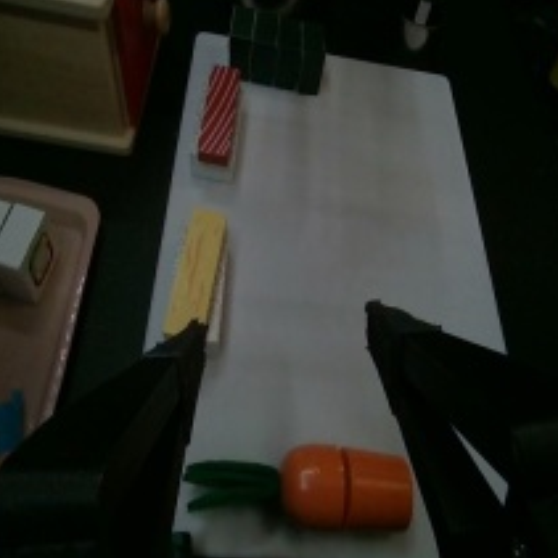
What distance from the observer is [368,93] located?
0.400m

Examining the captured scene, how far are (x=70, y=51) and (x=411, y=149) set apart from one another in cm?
28.4

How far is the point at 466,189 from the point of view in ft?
1.213

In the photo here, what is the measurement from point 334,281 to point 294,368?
0.062 m

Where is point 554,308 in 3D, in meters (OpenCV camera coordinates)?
(0.222, 0.018, 0.333)

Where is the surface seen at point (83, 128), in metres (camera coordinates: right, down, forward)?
(-0.154, -0.089, 0.323)

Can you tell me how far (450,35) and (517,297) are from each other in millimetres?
251

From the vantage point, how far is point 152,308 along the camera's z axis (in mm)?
287

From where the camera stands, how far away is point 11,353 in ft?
0.858

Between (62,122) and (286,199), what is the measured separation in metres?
0.182

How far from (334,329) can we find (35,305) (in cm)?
20.4

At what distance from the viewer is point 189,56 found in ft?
1.265

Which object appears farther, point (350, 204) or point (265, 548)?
point (350, 204)

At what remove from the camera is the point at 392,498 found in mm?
234

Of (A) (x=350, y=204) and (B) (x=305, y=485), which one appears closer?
(B) (x=305, y=485)

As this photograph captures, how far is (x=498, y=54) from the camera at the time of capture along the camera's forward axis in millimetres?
460

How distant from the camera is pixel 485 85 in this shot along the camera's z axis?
43.3cm

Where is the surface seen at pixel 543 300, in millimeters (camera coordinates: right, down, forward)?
(215, 13, 334)

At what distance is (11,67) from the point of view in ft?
0.942

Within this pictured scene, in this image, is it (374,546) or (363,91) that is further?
(363,91)
